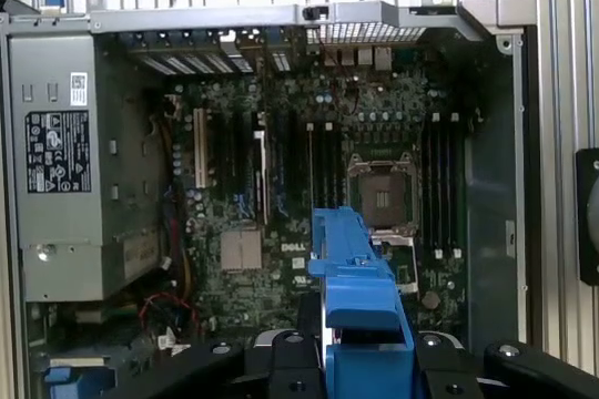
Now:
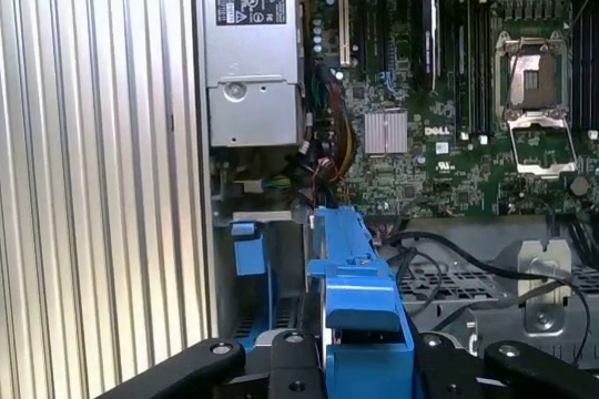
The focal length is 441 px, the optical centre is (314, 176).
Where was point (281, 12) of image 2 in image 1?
[86, 182]
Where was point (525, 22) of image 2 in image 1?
[375, 145]
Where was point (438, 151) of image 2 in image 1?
[295, 266]
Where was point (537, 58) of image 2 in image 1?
[387, 178]
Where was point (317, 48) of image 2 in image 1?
[177, 171]
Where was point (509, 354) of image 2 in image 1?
on the gripper
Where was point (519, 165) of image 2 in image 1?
hidden
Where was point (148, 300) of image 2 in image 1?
out of view
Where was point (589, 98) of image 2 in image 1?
[438, 216]
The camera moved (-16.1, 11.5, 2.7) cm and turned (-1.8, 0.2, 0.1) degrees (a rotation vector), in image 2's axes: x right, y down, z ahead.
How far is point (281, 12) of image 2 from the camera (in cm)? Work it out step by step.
Match in image 1: (86, 182)
Lens distortion: small
Corrected for the turn = (86, 182) rotated by (1.8, -0.2, -0.1) degrees = (84, 169)
Disparity in x = 84 - 281 = -197 px
Pixels from centre = 84 - 314 = -230 px
Depth = (focal length × move right - pixels from centre × move ahead) / disparity = (441 × (-16.1) - (-230) × 2.7) / (-197) = (-7100.1 - (-621)) / (-197) = -6479.1 / (-197) = 32.9 cm
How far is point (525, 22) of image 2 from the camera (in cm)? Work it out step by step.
Match in image 1: (375, 145)
Lens distortion: small
Corrected for the turn = (375, 145) rotated by (1.8, -0.2, -0.1) degrees = (374, 131)
Disparity in x = 374 - 525 = -151 px
Pixels from centre = 374 - 314 = 60 px
Depth = (focal length × move right - pixels from centre × move ahead) / disparity = (441 × (-16.1) - 60 × 2.7) / (-151) = (-7100.1 - 162) / (-151) = -7262.1 / (-151) = 48.1 cm
